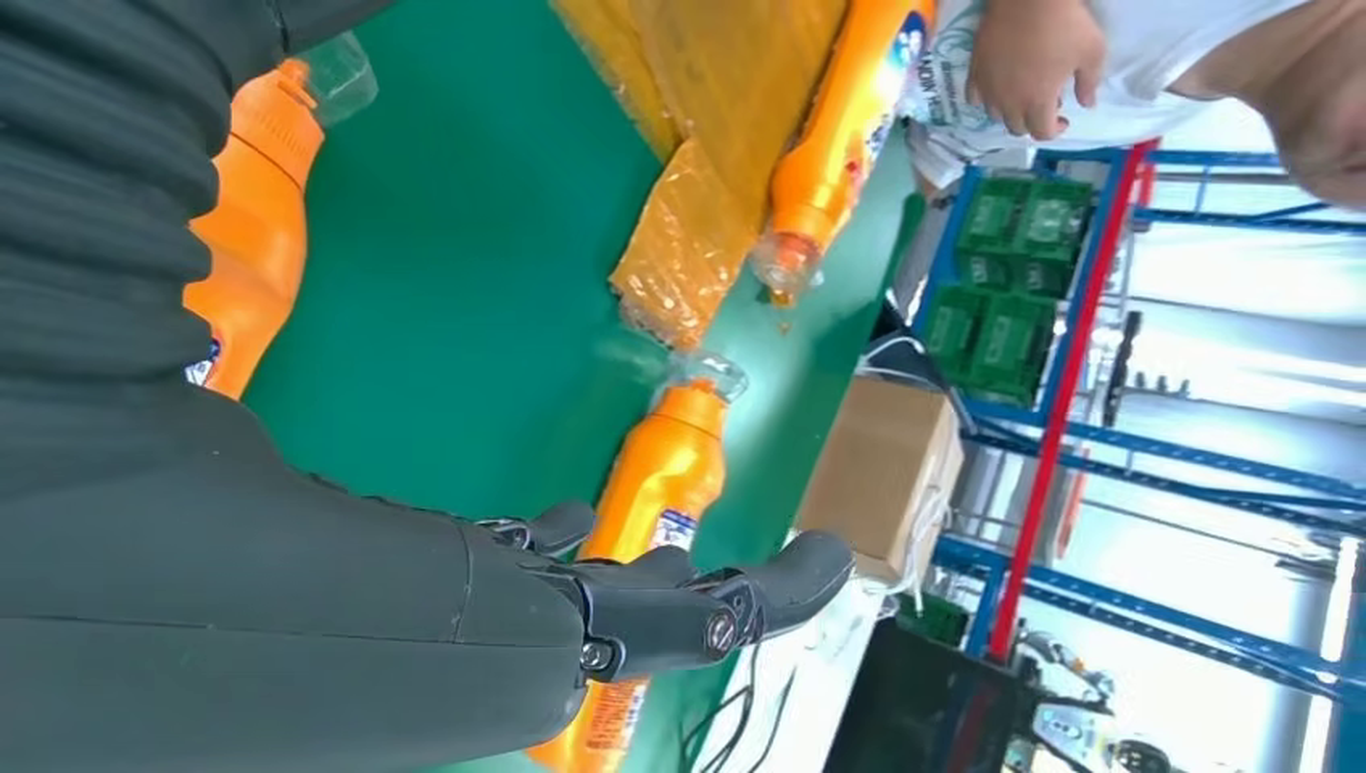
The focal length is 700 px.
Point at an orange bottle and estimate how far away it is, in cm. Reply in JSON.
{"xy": [827, 165], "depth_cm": 54.9}
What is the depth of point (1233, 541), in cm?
467.2
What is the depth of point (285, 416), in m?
0.305
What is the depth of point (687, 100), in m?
0.473
